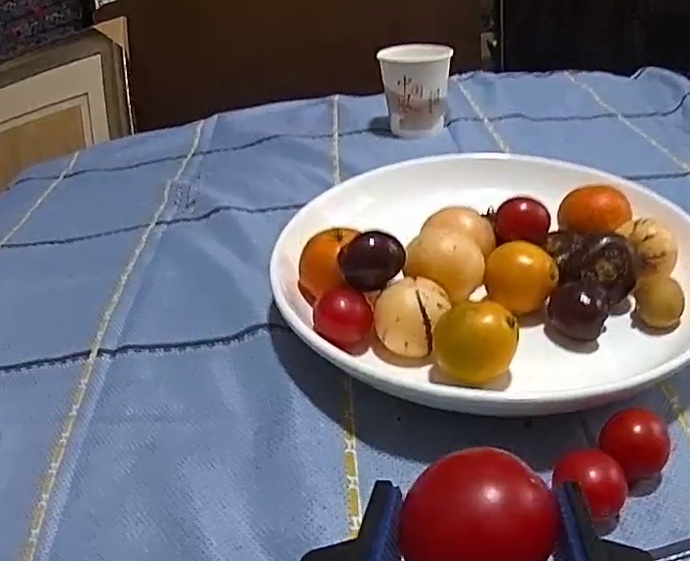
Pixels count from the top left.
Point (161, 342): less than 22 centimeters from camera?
no
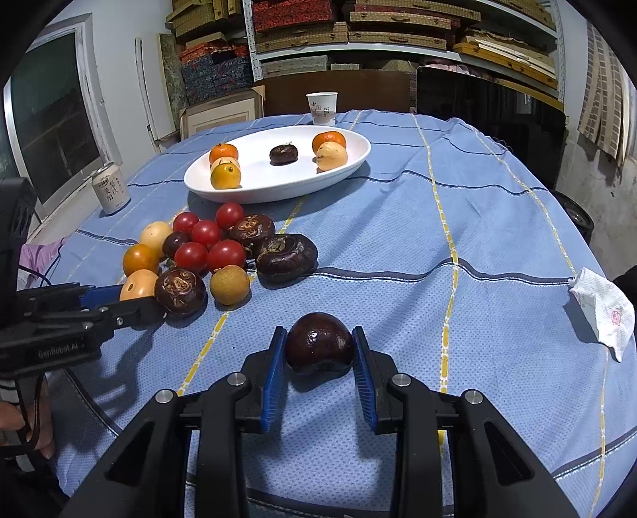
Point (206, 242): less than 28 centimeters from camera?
yes
